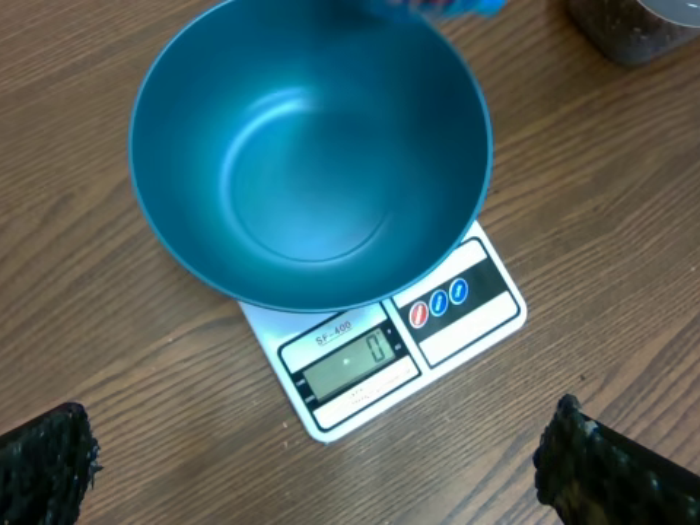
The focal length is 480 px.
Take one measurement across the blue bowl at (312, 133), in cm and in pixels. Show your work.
Physical span ≈ 16.6 cm
Opposite edges: (130, 156), (490, 156)
Span in pixels = 490 − 130 = 360 px
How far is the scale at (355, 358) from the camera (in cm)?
29.1
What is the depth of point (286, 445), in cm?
28.0
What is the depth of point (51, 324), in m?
0.294
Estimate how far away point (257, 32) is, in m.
0.254
